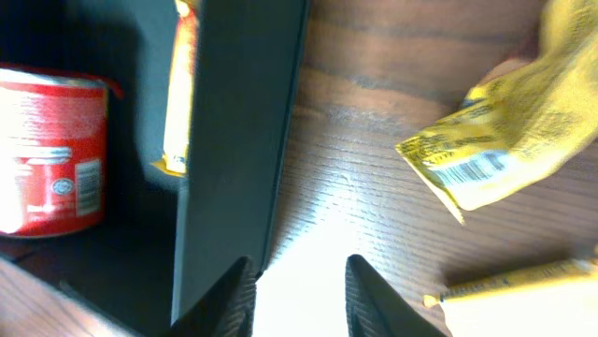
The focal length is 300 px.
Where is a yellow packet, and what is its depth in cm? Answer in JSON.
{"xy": [524, 125], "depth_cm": 10.2}
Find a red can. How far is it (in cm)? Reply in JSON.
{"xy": [52, 106], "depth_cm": 17.8}
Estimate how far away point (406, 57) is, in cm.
14.6
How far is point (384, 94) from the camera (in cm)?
15.3
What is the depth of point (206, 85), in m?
0.103
